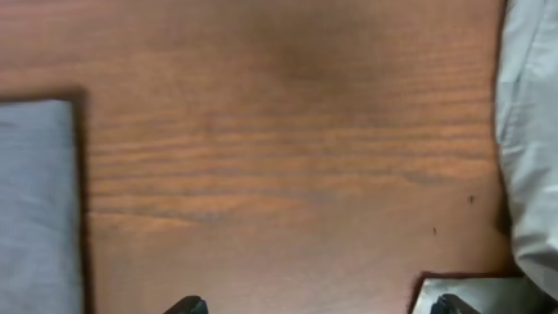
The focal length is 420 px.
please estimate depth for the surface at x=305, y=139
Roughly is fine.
13 inches
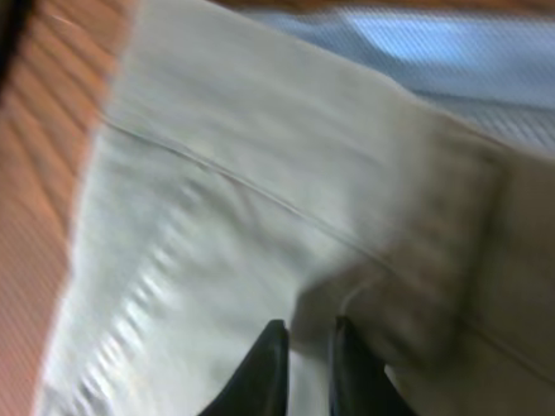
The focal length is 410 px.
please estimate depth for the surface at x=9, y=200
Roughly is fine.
7 inches
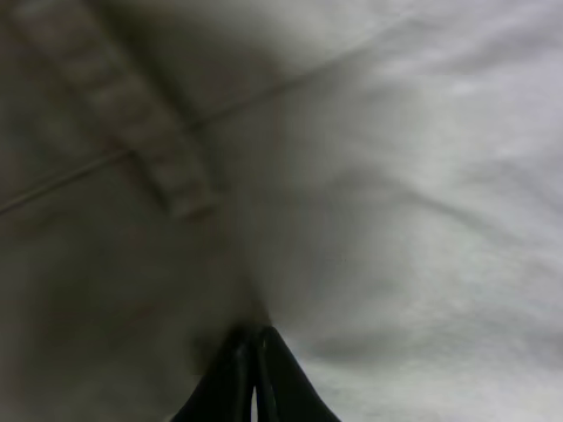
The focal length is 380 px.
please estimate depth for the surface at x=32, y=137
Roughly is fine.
3 inches
